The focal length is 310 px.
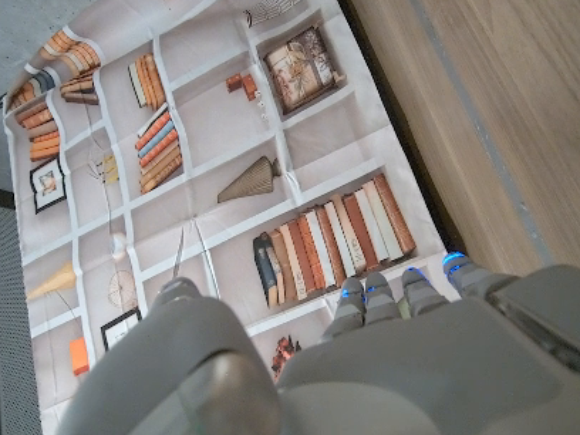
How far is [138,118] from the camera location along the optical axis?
28.12 inches

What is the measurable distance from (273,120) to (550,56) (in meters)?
0.487

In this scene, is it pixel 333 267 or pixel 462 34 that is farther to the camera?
pixel 333 267

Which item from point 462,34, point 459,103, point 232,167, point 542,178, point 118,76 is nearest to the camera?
point 542,178

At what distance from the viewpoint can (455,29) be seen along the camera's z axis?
0.272 meters

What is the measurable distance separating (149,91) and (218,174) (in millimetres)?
249

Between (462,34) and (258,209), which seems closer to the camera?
(462,34)

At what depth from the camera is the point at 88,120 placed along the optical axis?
0.754 metres

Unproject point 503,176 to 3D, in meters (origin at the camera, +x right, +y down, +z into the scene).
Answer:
(0.185, -0.032, 0.271)

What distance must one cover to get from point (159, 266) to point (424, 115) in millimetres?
517

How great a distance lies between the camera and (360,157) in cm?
53.1

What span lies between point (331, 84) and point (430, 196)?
25.8 centimetres

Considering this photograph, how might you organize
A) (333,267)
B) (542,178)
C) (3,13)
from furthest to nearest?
(3,13), (333,267), (542,178)

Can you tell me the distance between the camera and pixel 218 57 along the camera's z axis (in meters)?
0.682

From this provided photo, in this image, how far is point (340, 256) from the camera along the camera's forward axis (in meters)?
0.503

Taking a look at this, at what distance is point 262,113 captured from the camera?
2.093ft

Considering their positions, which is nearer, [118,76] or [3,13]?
[118,76]

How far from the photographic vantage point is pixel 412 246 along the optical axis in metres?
0.464

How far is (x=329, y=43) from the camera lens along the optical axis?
60.8 centimetres

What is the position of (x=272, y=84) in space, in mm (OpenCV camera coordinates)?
(-34, -238, 640)

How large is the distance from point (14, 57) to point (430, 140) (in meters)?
1.177

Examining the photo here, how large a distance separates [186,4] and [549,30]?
0.789 m

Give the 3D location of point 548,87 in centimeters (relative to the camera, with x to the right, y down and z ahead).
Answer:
(15.3, -7.0, 18.8)
